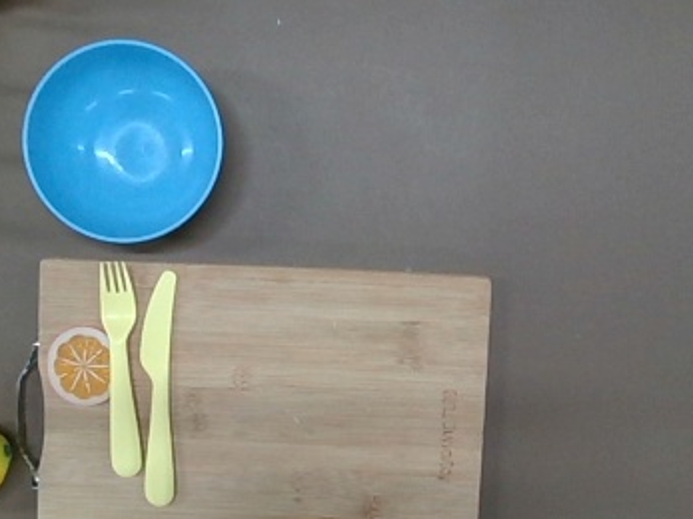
How far away does the point at (44, 24) sit from the point where this was shot? Answer in metres.
Answer:
0.57 metres
Distance between the point at (408, 240) and the point at (300, 490) please
Answer in metres.
Answer:
0.20 metres
How far from the camera would you say the point at (300, 490) is? Answer in metres.
Answer:
0.57 metres
Tell me how far into the scene the point at (108, 432) sits, measured from the camera. Answer in metres.
Answer:
0.56 metres
Let me know the depth of the point at (460, 482). Answer in metres.
Answer:
0.57 metres
Checking: how far is the point at (460, 482) from the point at (384, 170)? Answer in metres.
Answer:
0.24 metres
Find the distance between the point at (364, 490) and the camera. Answer in metres.
Answer:
0.57 metres
